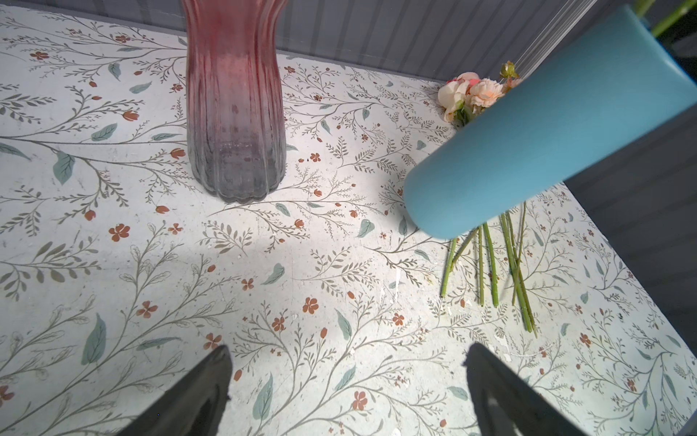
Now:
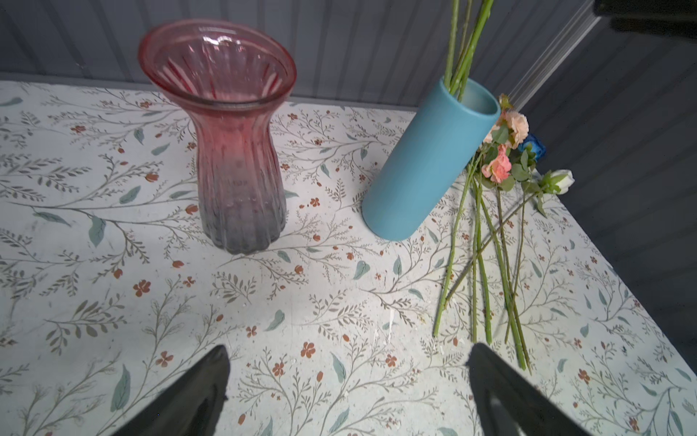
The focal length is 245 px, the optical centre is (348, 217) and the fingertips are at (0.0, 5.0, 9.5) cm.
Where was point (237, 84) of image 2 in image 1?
out of view
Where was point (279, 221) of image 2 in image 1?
[279, 168]
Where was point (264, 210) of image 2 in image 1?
[265, 150]
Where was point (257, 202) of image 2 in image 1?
[258, 138]
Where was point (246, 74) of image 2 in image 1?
out of view
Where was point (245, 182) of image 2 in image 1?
[244, 112]
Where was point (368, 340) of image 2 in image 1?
[374, 298]
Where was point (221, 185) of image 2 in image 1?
[217, 112]
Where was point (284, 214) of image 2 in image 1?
[283, 164]
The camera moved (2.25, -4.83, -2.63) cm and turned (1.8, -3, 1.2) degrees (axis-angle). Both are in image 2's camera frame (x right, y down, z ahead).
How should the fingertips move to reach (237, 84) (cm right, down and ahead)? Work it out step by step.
In image 1: out of view, so can't triangulate
Estimated depth: about 21.1 cm
Right of the camera: about -9.6 cm
Down from the camera: about -10.8 cm
Offset = (right, down, depth) - fingertips = (-9.6, -10.8, 21.1) - (0.0, 5.0, 9.5) = (-9.6, -15.8, 11.6) cm
Between the fingers? no
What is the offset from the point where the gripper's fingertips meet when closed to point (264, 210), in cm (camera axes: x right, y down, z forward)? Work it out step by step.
In image 1: (265, 150)
Lens distortion: small
Without the rotation = (265, 150) rotated by (-1.8, 3, -1.2) degrees = (278, 161)
Parallax in y = 161 - 210 = -49 px
Pixels from centre = 161 - 217 = -56 px
Depth = (focal length * move down - pixels from centre * move ahead) / parallax = (245 * (-4.83) - (-56) * (-2.63)) / (-49) = (-1183.35 - 147.28) / (-49) = -1330.63 / (-49) = 27.2 cm
Right of the camera = (x - centre x) * depth / focal length = (264 - 348) * 27.2 / 245 = -9.3 cm
Down from the camera = (y - centre y) * depth / focal length = (210 - 217) * 27.2 / 245 = -0.8 cm
Offset = (right, down, depth) - fingertips = (-9.3, -0.8, 27.2) - (0.0, 5.0, 9.5) = (-9.3, -5.8, 17.7) cm
Between the fingers? no
